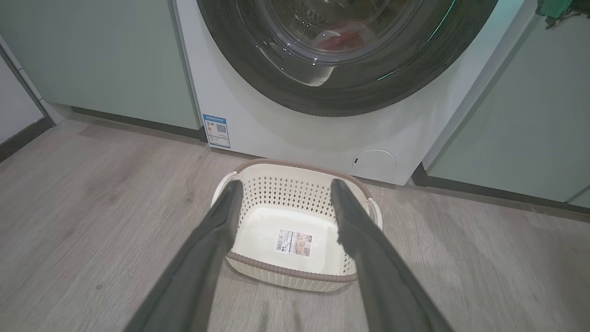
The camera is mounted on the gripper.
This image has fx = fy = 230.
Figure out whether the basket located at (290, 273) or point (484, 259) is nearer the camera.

The basket located at (290, 273)

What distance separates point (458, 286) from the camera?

Roughly 0.491 m

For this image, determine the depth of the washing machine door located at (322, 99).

Roughly 0.471 m

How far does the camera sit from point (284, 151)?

Roughly 0.661 m

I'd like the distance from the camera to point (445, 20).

Roughly 0.340 m

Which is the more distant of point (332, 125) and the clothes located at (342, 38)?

Point (332, 125)

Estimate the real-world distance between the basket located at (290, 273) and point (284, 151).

Roughly 0.370 m

